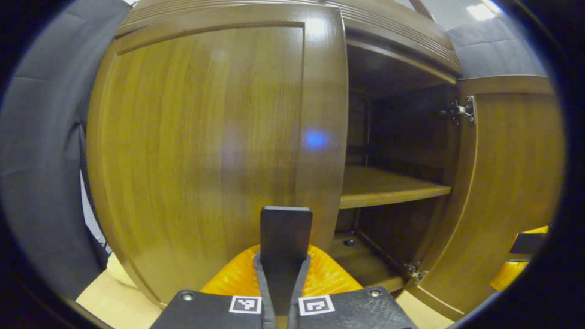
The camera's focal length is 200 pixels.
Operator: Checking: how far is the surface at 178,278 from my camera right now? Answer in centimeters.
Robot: 15.2 cm
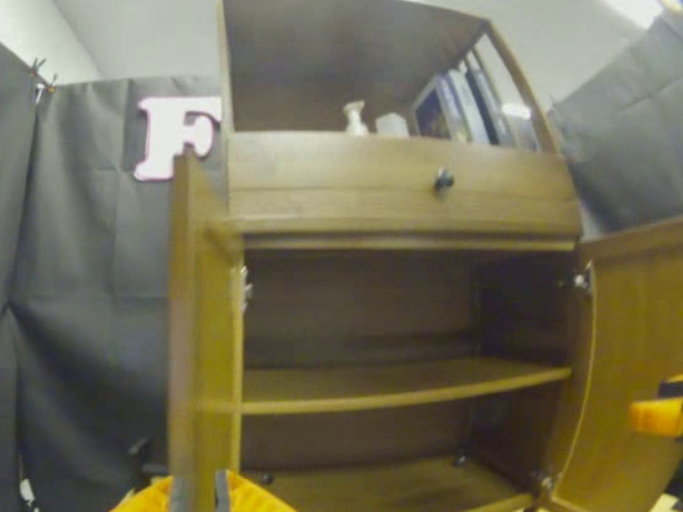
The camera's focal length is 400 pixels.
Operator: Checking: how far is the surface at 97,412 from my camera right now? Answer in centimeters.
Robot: 81.8 cm
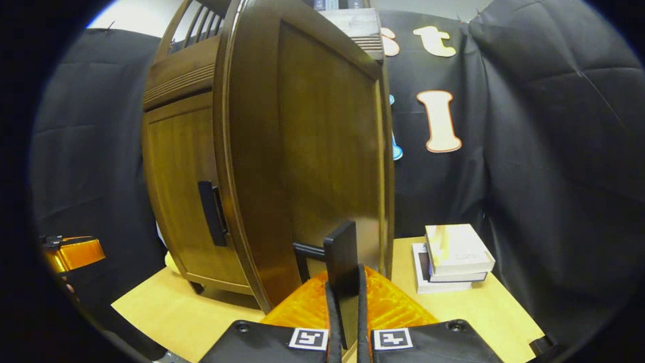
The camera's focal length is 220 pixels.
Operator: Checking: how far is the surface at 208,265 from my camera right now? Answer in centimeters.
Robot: 44.2 cm
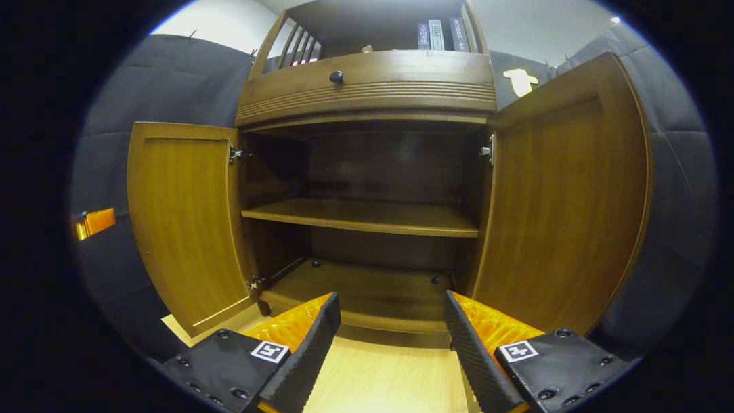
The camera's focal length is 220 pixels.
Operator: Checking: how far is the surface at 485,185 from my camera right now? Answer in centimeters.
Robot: 32.9 cm
